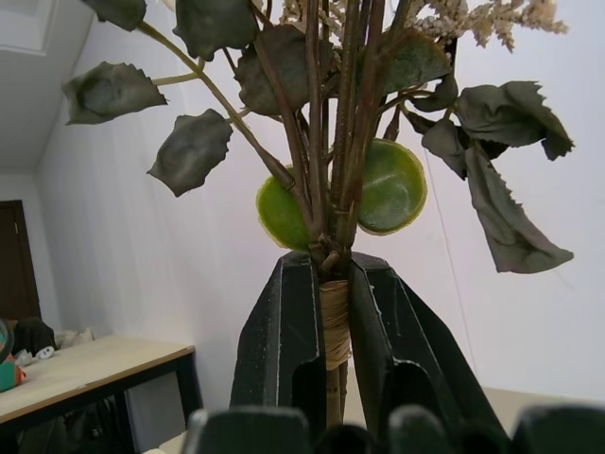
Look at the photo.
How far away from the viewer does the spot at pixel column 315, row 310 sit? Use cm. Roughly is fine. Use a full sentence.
The camera is separated from the spot at pixel column 315, row 310 by 7 centimetres.
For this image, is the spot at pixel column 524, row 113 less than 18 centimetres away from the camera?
yes
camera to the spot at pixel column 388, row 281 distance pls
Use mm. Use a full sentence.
In camera coordinates, the spot at pixel column 388, row 281 has a depth of 80 millimetres.
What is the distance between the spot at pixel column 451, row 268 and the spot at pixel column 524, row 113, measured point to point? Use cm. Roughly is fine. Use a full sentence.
The real-world distance between the spot at pixel column 451, row 268 and the spot at pixel column 524, row 113 is approximately 55 centimetres.
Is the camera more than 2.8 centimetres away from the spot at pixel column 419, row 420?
yes
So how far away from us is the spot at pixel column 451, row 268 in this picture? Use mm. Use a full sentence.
Along the camera's viewing axis, the spot at pixel column 451, row 268 is 606 millimetres out.
